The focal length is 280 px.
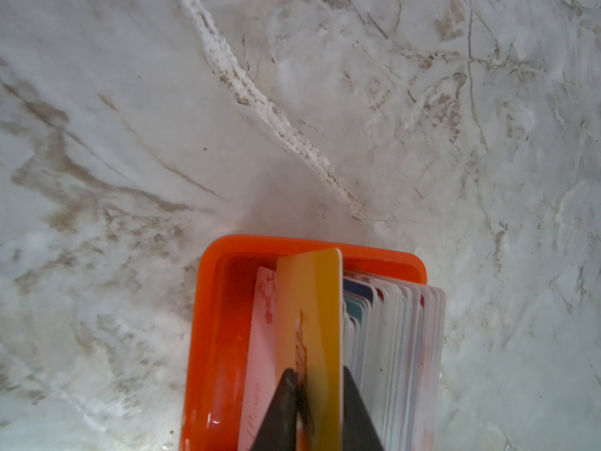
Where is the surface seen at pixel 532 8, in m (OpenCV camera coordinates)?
(0.174, -0.152, 0.198)

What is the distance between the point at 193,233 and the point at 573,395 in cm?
33.2

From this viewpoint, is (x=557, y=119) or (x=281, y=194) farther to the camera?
(x=557, y=119)

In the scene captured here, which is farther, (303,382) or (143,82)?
(143,82)

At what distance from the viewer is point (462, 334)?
7.37 inches

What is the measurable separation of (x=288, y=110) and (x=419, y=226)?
10.2 centimetres

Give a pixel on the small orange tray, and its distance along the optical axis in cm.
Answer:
(213, 344), 13.6 cm

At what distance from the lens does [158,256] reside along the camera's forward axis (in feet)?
0.422

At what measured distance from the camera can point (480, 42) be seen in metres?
0.183

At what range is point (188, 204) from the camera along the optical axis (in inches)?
5.18

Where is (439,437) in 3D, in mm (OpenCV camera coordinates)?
(94, 133, 183)

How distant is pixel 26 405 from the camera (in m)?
0.116

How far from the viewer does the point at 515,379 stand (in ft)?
0.674

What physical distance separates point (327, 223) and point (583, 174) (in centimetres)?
24.2

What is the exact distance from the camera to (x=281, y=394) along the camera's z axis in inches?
3.16

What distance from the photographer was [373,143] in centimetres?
16.1

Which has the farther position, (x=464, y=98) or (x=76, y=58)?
(x=464, y=98)

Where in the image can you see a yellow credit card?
[317,305]

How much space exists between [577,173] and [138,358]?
33.4 cm
